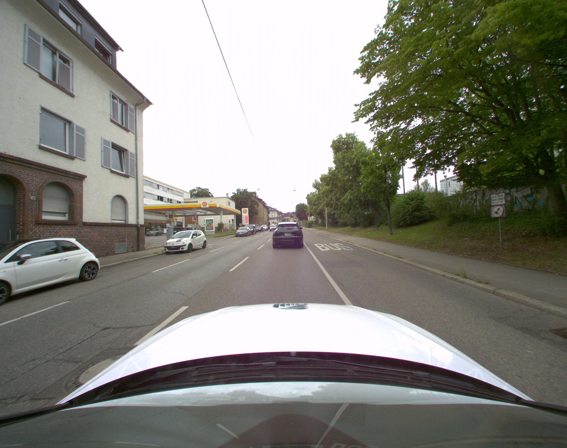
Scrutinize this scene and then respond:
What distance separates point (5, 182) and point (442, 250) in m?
17.7

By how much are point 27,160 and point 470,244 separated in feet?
60.2

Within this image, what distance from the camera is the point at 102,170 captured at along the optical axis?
12113 mm

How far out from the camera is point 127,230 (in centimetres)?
1368

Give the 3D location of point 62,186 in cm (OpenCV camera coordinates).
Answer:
(-1065, -168, 1005)

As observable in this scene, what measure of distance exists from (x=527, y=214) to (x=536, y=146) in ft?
19.9

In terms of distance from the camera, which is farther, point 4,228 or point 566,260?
point 4,228

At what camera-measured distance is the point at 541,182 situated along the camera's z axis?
23.1ft

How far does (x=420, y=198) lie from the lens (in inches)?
697

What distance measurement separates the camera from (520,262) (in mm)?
6024

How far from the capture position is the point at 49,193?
9.50 metres

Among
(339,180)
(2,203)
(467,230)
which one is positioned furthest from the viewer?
(339,180)

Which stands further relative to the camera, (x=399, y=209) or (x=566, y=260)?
(x=399, y=209)

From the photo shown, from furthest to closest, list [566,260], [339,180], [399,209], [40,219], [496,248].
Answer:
1. [339,180]
2. [399,209]
3. [40,219]
4. [496,248]
5. [566,260]

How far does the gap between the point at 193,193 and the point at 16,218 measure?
229ft

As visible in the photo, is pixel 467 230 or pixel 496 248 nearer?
pixel 496 248

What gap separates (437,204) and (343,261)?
395 inches

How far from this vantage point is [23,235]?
8.41 m

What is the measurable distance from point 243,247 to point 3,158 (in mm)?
11062

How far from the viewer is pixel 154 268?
876 centimetres

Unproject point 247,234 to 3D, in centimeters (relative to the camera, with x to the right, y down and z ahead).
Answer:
(-595, 176, 3167)

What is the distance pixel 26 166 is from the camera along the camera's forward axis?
8.52 m

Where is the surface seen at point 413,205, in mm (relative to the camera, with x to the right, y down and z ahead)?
(10329, -1420, 17403)
